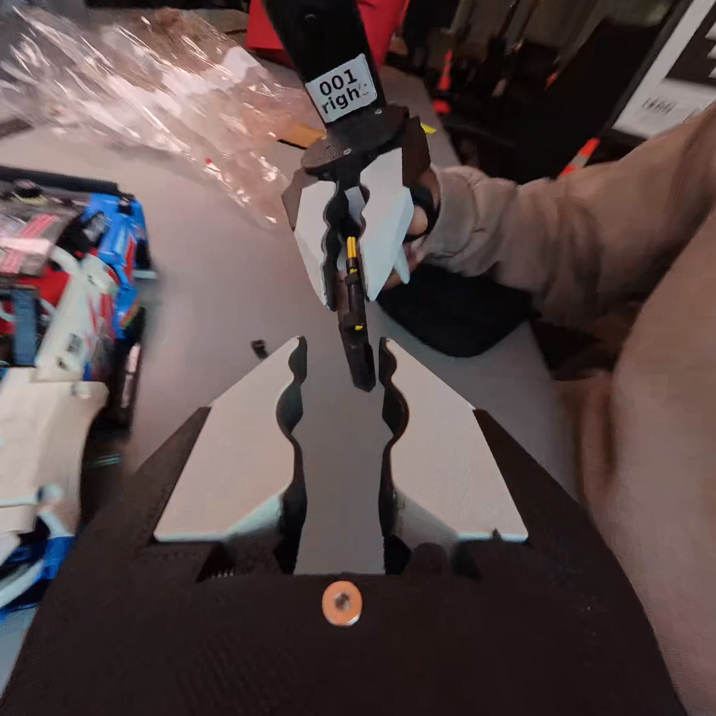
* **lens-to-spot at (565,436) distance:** 0.28m
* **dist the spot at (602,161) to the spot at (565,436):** 0.64m
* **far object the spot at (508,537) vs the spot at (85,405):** the spot at (85,405)
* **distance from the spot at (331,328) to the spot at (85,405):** 0.18m
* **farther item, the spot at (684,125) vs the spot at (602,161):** the spot at (602,161)
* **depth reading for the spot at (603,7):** 4.41m
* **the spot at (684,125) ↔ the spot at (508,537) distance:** 0.41m
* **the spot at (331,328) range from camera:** 0.29m
